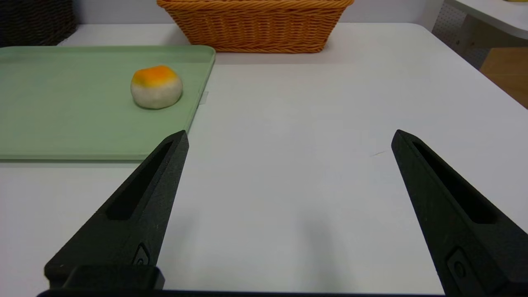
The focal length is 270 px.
Need depth of the bun from the camera. Round it. Answer in a sentence.
Answer:
The bun is at a depth of 12 inches.
Planning a pinch grasp: is the bun narrower than the 3 inches finger gap? Reply YES or NO.
Answer:
YES.
Tell me the distance between the camera and the green tray. Round it. Answer in a sentence.
Answer:
In camera coordinates, the green tray has a depth of 13 inches.
